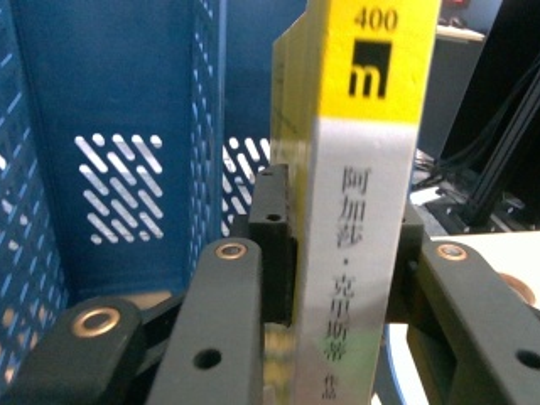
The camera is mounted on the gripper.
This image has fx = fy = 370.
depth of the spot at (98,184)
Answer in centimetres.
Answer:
I'd say 24.3 centimetres.
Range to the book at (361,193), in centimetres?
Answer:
It's 6.7 centimetres away.
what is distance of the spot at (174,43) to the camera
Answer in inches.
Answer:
The depth is 8.0 inches.
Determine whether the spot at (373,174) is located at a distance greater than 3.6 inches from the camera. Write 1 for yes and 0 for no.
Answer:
0
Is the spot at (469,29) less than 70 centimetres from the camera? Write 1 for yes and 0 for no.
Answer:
0
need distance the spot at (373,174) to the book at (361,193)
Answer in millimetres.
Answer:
4 millimetres or so.
